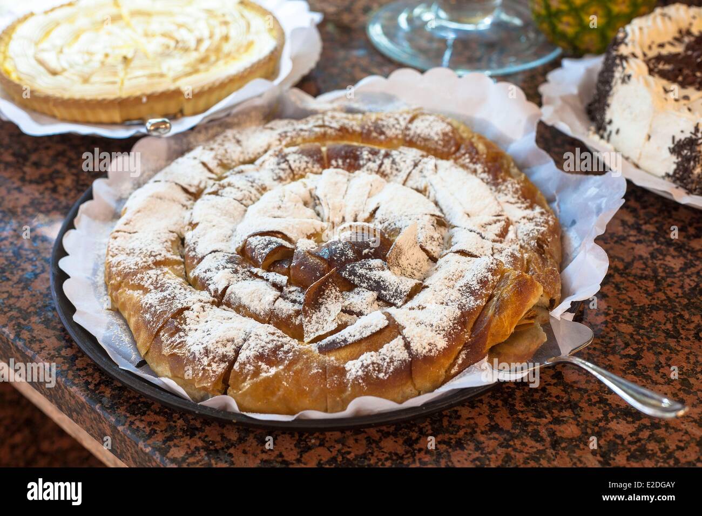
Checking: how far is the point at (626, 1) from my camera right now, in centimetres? The distance from the camera to the point at (626, 1) is 86.9 cm.
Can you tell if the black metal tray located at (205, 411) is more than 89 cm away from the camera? no
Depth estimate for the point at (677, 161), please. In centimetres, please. The point at (677, 161) is at a depth of 72.5 cm.
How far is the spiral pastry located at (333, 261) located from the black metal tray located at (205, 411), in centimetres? The distance from the spiral pastry located at (333, 261) to the black metal tray located at (205, 411) is 11.6 cm.
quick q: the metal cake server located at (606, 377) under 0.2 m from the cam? no
